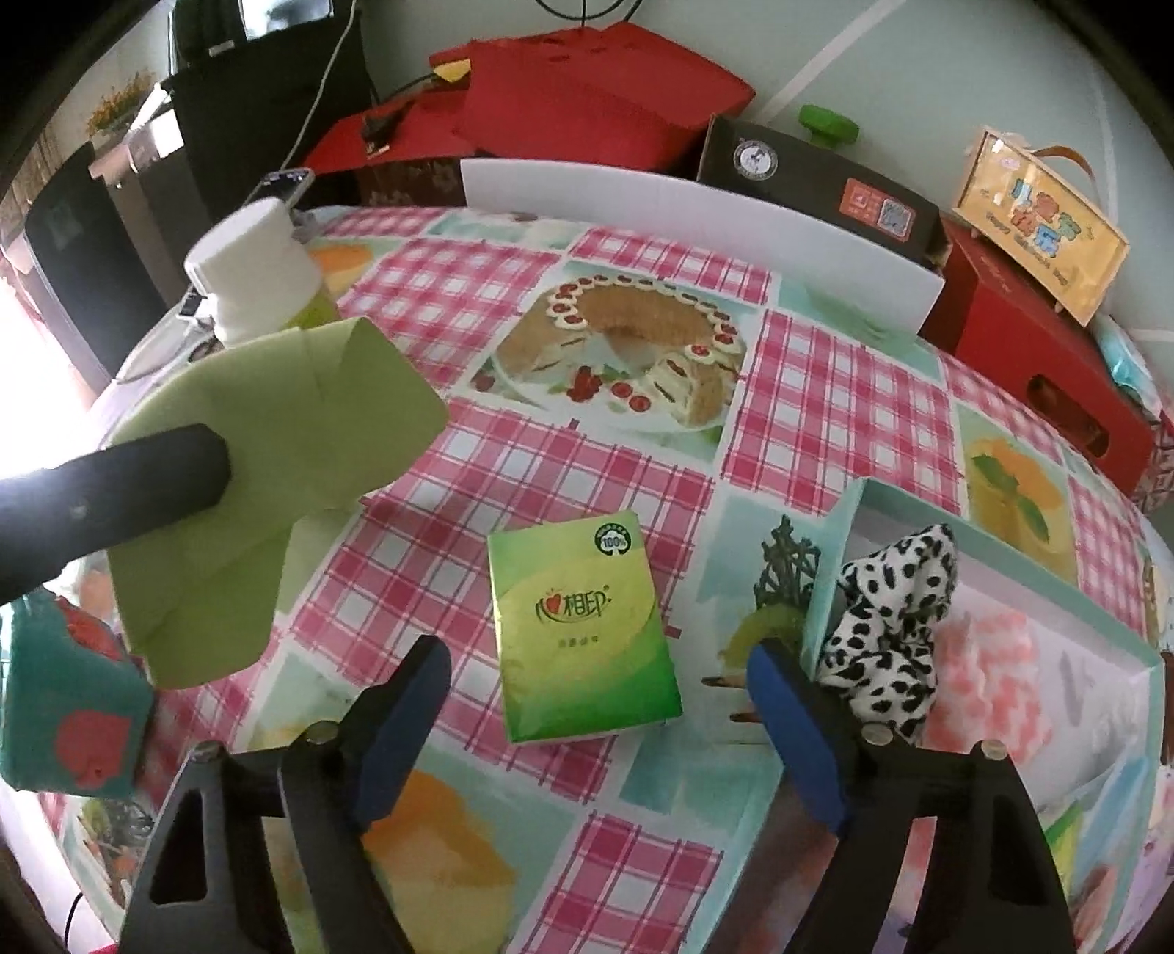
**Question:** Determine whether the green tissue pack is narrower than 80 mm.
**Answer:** yes

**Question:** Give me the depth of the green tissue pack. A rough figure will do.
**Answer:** 114 mm

